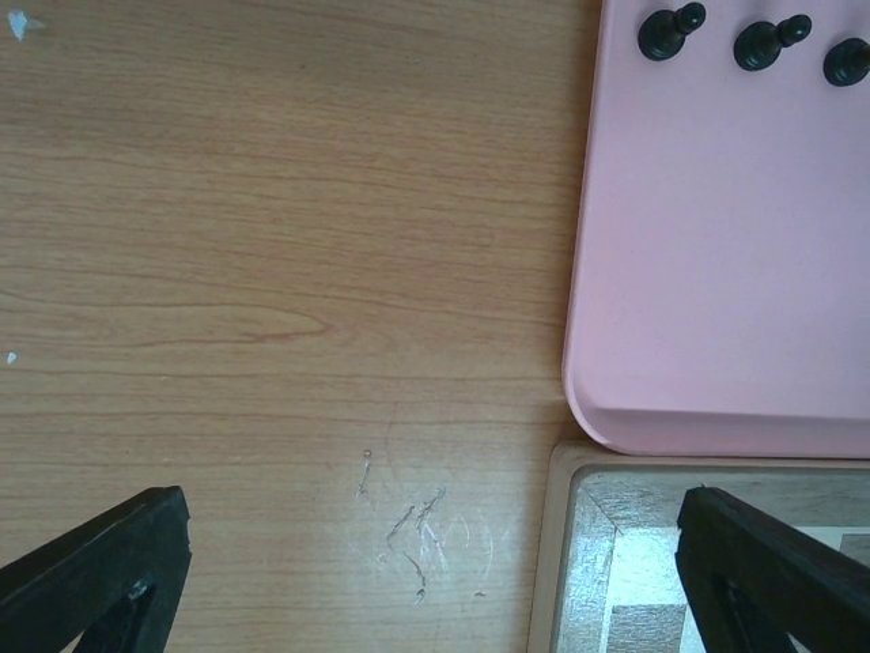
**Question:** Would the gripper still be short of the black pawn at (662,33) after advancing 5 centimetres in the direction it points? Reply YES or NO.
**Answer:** YES.

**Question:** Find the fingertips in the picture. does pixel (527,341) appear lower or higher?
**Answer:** Higher.

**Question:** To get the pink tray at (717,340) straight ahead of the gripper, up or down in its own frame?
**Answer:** down

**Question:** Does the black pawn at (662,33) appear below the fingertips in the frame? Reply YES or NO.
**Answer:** NO.

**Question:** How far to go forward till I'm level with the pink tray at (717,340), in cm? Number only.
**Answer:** 11.6

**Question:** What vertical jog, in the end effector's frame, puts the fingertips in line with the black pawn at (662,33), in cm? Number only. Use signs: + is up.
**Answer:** 8.7

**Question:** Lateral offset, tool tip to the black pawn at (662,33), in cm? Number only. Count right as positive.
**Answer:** 7.6

